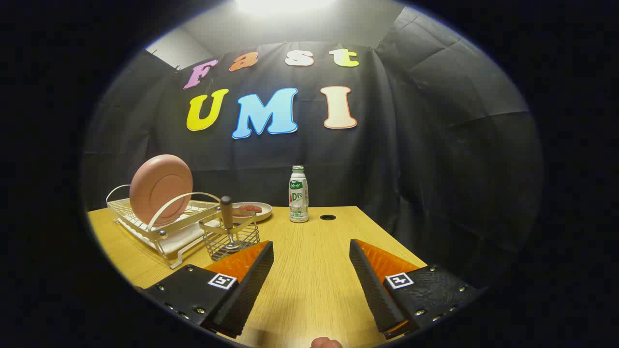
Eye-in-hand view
Operator: Locate the light wood-grain desk and estimate the distance from the camera (cm).
Robot: 309,270, 21.7 cm
Operator: Locate the white plastic bottle and estimate the distance from the camera (cm).
Robot: 298,194, 46.2 cm
